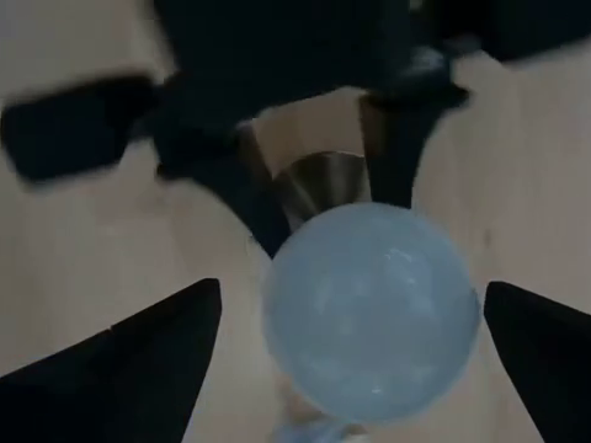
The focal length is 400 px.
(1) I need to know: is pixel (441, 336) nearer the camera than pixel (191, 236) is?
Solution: Yes
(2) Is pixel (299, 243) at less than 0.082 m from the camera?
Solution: No
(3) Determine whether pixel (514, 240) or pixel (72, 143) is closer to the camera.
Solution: pixel (72, 143)
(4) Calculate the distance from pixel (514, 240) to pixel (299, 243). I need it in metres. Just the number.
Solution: 0.169
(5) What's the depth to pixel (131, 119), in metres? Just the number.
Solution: 0.120
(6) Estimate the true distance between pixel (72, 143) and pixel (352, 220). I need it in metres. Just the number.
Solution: 0.082
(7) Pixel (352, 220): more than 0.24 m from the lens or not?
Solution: No
